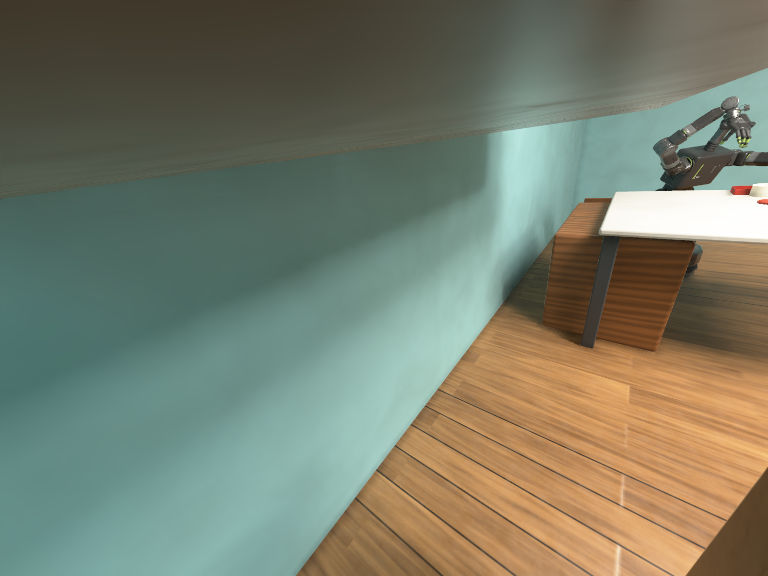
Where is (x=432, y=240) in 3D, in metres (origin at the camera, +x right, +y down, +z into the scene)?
(0.222, -0.218, 1.292)

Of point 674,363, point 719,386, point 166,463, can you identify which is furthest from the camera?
point 674,363

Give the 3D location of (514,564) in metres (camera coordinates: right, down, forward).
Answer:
(0.437, 0.926, 0.944)

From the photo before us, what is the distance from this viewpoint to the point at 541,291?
2492 millimetres

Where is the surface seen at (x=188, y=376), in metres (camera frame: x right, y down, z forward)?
(-0.418, 0.189, 0.602)

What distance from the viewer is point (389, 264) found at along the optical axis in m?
1.075

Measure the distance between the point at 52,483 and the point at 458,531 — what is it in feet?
3.805

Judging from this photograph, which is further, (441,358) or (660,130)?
(660,130)

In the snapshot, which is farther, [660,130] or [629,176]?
[629,176]

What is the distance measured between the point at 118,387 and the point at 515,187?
2.338 m

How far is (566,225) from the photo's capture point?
6.151ft

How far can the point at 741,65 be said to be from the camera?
7.3 centimetres

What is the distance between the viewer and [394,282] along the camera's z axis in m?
1.123

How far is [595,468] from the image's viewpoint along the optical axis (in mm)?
1172

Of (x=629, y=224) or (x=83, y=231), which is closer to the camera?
(x=83, y=231)

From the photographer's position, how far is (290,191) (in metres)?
0.705

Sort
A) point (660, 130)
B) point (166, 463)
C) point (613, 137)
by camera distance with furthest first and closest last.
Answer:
point (613, 137), point (660, 130), point (166, 463)

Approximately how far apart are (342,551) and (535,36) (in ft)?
4.668

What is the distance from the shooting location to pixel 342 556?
102.1 centimetres

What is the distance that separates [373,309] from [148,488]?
729mm

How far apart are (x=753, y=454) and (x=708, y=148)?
2033 mm

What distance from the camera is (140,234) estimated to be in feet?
1.637

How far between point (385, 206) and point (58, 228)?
0.781 m
